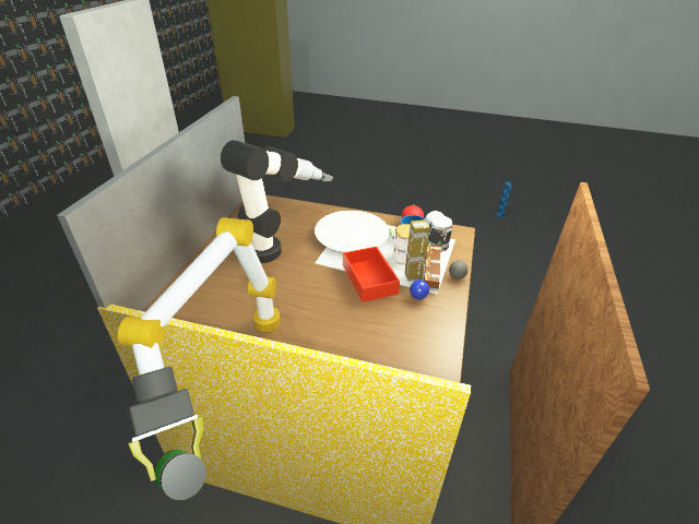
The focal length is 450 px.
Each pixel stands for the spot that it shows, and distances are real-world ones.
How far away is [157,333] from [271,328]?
1.363 ft

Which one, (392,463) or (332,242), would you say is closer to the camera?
(392,463)

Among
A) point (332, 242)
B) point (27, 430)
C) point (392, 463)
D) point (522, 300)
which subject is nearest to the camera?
point (392, 463)

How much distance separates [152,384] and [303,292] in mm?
608

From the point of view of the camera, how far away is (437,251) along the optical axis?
55.42 inches

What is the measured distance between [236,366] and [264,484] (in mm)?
592

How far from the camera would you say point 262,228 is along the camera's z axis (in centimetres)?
132.4

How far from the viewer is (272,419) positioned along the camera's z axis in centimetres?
119.5

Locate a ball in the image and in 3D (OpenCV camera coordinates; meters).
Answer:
[419, 289], at (0.197, 0.078, 1.253)

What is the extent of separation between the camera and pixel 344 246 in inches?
58.10

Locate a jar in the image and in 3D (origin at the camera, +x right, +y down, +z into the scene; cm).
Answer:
(440, 231), at (28.6, -9.4, 140.9)

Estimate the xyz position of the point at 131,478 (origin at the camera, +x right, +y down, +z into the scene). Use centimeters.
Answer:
(-76.9, 76.6, 158.6)

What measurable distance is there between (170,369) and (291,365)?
310 mm

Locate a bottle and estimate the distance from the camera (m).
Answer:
(179,474), 0.691 m

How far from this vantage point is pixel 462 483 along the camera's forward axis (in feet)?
5.221

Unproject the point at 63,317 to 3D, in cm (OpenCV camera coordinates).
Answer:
(-139.6, 27.0, 219.7)

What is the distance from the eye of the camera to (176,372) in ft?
3.874

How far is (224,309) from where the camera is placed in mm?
1246

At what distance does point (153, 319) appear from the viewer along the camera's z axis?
0.780 metres

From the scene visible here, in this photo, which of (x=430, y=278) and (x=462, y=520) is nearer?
(x=430, y=278)
